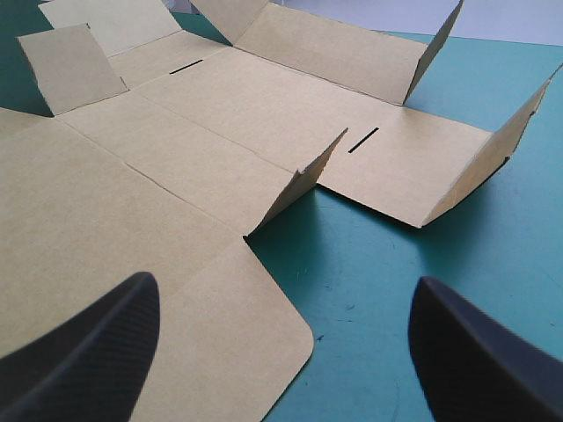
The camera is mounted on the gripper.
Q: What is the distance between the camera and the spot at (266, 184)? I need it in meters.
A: 0.41m
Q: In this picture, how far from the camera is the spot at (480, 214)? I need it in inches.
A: 15in
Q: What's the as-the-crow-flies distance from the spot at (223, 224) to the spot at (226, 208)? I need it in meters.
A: 0.02m
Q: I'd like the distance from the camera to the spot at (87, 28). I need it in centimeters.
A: 51cm
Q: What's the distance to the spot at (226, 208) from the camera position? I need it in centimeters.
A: 38cm
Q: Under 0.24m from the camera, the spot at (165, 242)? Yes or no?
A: no
